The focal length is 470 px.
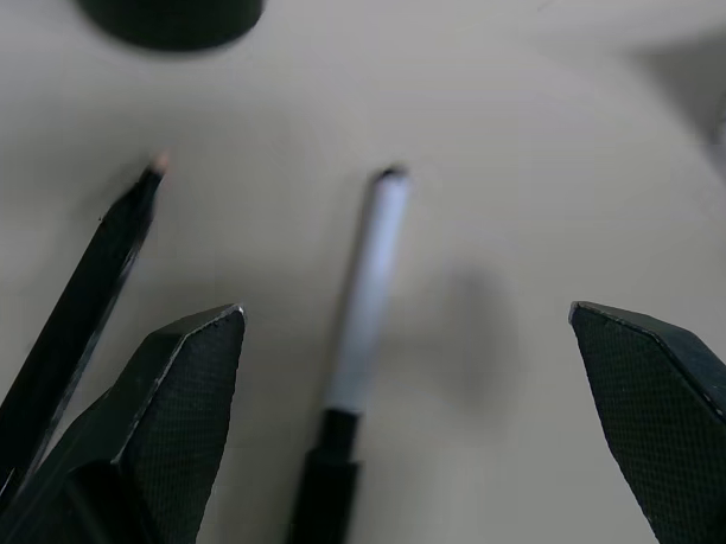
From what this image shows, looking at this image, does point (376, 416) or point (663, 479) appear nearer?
point (663, 479)

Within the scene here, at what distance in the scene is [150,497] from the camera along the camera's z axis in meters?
0.06

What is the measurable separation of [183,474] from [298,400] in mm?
40

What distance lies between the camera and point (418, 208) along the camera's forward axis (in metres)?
0.13

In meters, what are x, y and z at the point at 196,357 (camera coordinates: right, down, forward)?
(-0.027, 0.014, 0.075)

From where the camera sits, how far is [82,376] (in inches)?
4.08

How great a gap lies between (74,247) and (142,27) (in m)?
0.07

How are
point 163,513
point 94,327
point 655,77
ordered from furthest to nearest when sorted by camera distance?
point 655,77 > point 94,327 > point 163,513

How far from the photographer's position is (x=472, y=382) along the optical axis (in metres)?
0.12

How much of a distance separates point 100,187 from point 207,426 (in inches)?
2.98

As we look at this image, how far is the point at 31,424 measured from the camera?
0.09 meters

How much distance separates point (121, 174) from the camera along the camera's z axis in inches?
4.80

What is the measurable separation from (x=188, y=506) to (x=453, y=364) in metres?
0.07

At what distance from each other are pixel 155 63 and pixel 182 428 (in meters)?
0.12

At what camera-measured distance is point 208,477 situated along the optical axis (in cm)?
7.7

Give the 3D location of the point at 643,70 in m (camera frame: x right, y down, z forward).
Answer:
(0.106, -0.077, 0.176)

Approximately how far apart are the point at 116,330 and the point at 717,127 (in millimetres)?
210

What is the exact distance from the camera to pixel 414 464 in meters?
0.10

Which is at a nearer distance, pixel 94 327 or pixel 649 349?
pixel 649 349

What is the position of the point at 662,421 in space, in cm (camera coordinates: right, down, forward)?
(4.5, 2.3, 7.0)

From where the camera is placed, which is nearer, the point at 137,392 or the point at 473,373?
the point at 137,392

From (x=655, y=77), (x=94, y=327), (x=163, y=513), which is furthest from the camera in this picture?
(x=655, y=77)

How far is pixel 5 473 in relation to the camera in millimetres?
89
